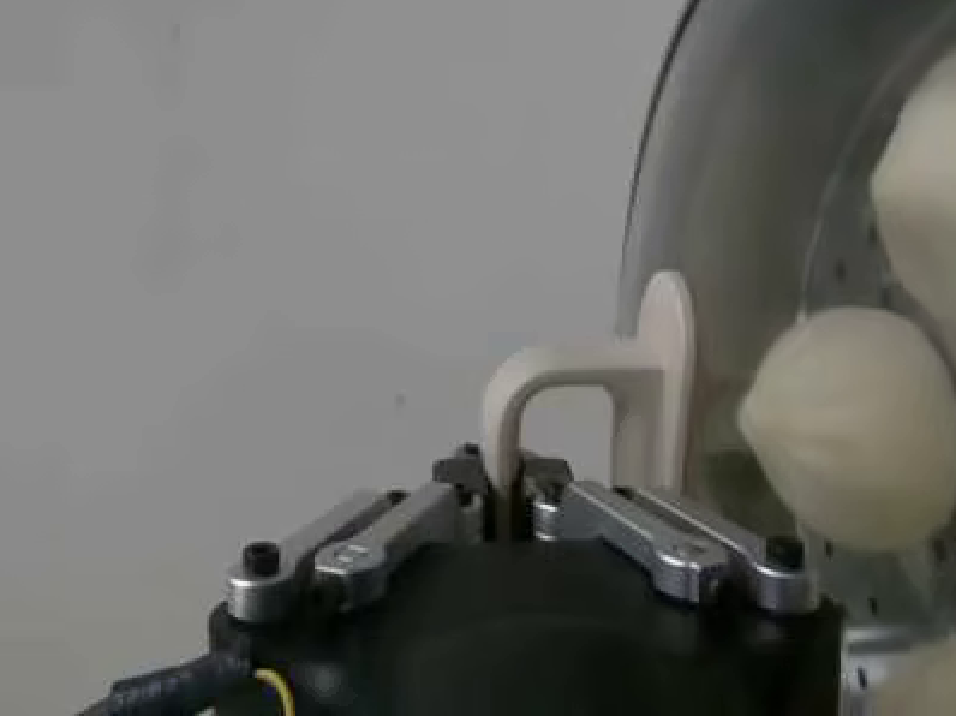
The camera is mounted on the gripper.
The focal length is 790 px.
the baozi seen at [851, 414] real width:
62 millimeters
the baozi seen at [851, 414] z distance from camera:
232 millimeters
